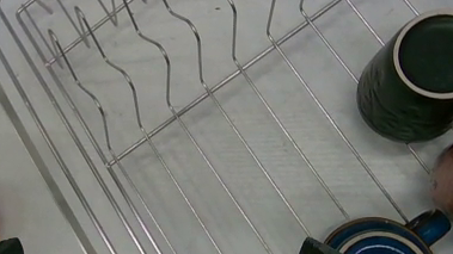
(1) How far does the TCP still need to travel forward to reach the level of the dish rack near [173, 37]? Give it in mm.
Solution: Around 265 millimeters forward.
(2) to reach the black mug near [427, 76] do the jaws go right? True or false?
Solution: True
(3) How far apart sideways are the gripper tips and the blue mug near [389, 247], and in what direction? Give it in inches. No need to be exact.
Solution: Something like 5 inches right.
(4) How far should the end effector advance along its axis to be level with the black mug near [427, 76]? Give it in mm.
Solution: 115 millimeters from the fingertips.
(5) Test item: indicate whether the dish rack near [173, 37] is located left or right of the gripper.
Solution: Right for the dish rack near [173, 37].
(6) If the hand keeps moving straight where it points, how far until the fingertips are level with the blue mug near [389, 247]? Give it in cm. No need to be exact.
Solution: I'd say 5 centimeters.
